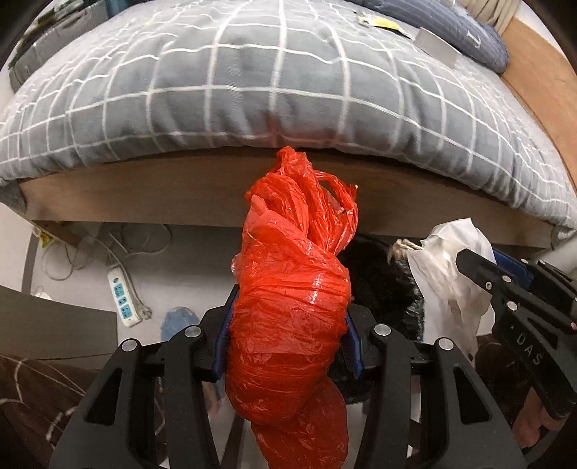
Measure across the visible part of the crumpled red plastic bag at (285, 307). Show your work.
True size ≈ 4.5 cm
Edge pixels: (233, 305), (347, 310)
Size in pixels = √((347 − 233)² + (310 − 305)²) = 114 px
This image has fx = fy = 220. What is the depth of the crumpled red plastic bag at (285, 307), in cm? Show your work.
Distance from the camera = focal length × true size ÷ size in pixels = 220 × 4.5 ÷ 114 = 8.7 cm
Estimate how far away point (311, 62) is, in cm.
11.9
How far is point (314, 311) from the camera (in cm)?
7.7
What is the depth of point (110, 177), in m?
0.203
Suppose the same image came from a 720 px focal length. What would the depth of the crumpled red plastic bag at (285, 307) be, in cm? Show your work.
Distance from the camera = focal length × true size ÷ size in pixels = 720 × 4.5 ÷ 114 = 28.4 cm
